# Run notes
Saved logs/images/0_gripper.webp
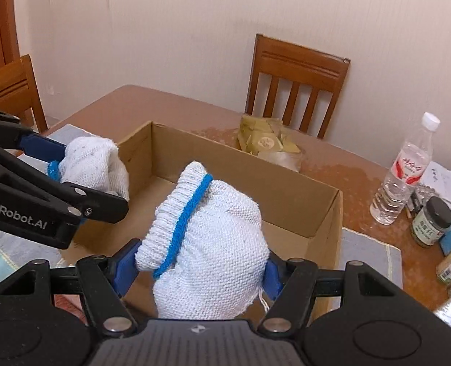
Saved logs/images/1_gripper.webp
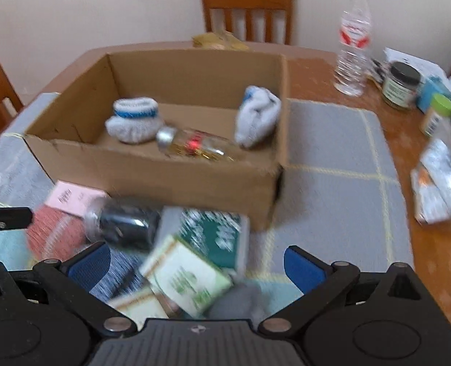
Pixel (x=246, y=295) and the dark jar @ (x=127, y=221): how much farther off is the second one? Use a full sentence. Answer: Seen from the camera, the dark jar @ (x=127, y=221) lies further off than pixel (x=246, y=295) by about 5.6 cm.
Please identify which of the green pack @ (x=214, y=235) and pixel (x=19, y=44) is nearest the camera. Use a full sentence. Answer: For the green pack @ (x=214, y=235) versus pixel (x=19, y=44), closer to the camera is the green pack @ (x=214, y=235).
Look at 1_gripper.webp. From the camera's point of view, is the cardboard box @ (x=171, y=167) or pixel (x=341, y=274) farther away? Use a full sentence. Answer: Of pixel (x=341, y=274) and the cardboard box @ (x=171, y=167), the more distant from the viewpoint is the cardboard box @ (x=171, y=167).
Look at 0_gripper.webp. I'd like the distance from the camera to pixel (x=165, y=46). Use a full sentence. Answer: Pixel (x=165, y=46) sits 115.4 cm from the camera.
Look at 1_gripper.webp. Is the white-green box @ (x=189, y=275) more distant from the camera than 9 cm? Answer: yes
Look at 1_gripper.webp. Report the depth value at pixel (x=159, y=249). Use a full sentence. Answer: Pixel (x=159, y=249) has a depth from the camera of 21.2 cm.
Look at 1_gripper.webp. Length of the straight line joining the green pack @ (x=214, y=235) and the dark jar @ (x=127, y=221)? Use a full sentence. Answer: The actual distance between the green pack @ (x=214, y=235) and the dark jar @ (x=127, y=221) is close to 8.9 cm.
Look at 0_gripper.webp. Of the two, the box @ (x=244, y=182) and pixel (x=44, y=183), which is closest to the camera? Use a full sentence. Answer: Of the box @ (x=244, y=182) and pixel (x=44, y=183), the shallower in depth is pixel (x=44, y=183).
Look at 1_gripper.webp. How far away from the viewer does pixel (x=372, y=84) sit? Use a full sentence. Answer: Pixel (x=372, y=84) sits 50.9 cm from the camera.
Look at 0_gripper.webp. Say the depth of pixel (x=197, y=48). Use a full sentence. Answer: The camera sees pixel (x=197, y=48) at a depth of 111.5 cm.
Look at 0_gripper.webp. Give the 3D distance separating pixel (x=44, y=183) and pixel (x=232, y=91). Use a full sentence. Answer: Pixel (x=44, y=183) and pixel (x=232, y=91) sit about 116.8 cm from each other.
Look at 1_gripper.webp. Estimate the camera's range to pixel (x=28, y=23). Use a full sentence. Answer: The photo places pixel (x=28, y=23) at a depth of 107.2 cm.
